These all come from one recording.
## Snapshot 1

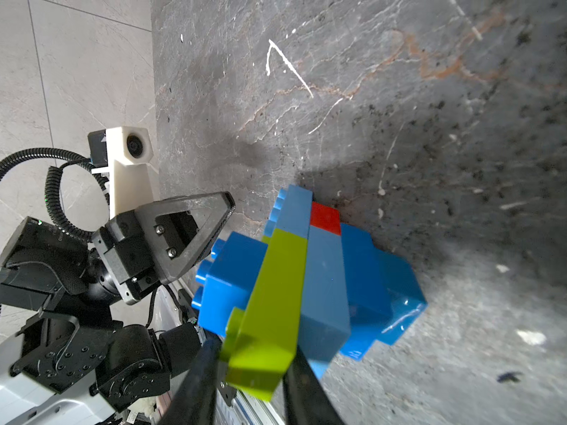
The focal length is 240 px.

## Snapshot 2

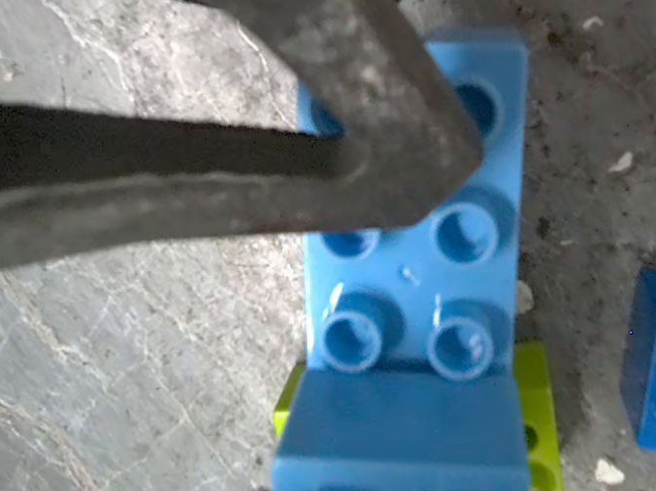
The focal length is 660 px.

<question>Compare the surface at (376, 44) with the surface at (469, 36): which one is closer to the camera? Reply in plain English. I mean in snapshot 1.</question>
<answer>It's the surface at (469, 36).</answer>
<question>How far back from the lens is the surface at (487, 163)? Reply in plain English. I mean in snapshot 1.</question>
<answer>I'd say 116 millimetres.</answer>
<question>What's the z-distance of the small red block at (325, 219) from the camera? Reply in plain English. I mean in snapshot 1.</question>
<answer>Estimated at 150 millimetres.</answer>
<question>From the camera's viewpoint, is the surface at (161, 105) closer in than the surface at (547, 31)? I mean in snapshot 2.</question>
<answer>no</answer>
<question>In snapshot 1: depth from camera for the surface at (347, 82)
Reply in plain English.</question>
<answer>It's roughly 156 millimetres from the lens.</answer>
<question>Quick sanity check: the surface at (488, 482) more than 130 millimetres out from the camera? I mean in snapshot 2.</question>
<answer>no</answer>
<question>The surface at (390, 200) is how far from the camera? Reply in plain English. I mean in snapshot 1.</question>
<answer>Around 147 millimetres.</answer>
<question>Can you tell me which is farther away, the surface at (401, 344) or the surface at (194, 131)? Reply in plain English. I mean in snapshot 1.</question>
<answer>The surface at (194, 131) is further away.</answer>
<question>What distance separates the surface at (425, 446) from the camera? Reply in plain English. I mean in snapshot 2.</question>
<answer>Depth: 86 millimetres.</answer>
